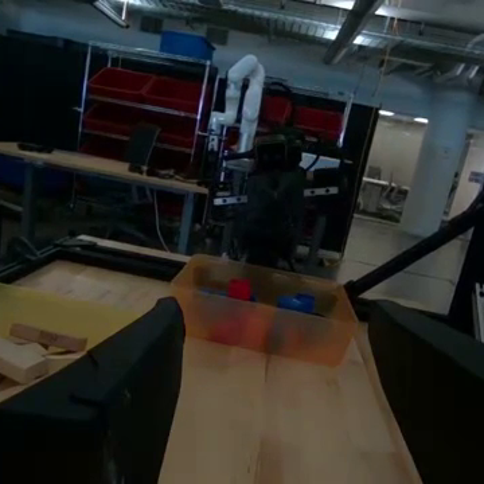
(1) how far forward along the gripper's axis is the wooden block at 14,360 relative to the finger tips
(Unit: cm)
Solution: 20.7
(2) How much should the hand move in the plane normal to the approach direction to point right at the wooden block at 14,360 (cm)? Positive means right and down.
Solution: [-20.0, 15.6]
